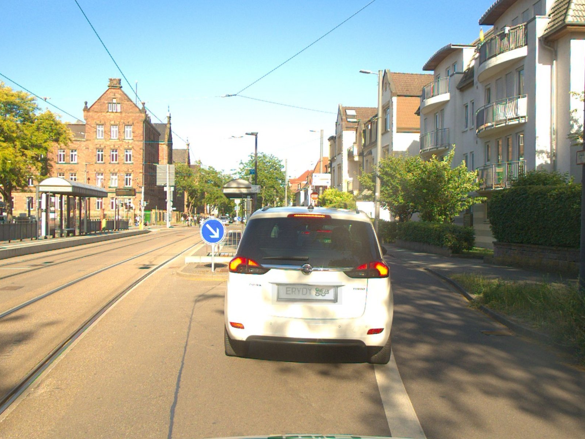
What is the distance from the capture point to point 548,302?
360 inches

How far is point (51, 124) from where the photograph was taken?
55.1m

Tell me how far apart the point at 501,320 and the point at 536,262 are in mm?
7891

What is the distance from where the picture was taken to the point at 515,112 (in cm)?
2638

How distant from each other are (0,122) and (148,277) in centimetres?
4366

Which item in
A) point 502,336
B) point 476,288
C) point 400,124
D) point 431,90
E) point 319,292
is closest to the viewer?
point 319,292

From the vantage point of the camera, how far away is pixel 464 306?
1101 cm

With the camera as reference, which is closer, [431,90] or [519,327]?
[519,327]

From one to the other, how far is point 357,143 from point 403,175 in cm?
3625

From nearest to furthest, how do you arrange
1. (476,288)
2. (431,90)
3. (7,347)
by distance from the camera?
(7,347), (476,288), (431,90)

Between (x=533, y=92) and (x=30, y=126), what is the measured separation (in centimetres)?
4677

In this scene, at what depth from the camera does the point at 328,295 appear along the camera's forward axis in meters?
5.84

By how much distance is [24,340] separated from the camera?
7373mm

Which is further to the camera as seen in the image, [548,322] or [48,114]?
[48,114]

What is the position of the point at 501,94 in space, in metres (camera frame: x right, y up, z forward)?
(10.08, 5.73, 28.63)

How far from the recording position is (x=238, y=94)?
829 inches

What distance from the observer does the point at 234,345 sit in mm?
5843

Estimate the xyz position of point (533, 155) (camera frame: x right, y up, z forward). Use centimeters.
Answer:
(1031, 263, 2543)

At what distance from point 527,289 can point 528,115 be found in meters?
17.3

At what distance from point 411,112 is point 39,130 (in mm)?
35311

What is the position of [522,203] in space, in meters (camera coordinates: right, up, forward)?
(6.69, 0.45, 17.26)

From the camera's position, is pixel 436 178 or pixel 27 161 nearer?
pixel 436 178

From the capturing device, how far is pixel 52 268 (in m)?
17.0
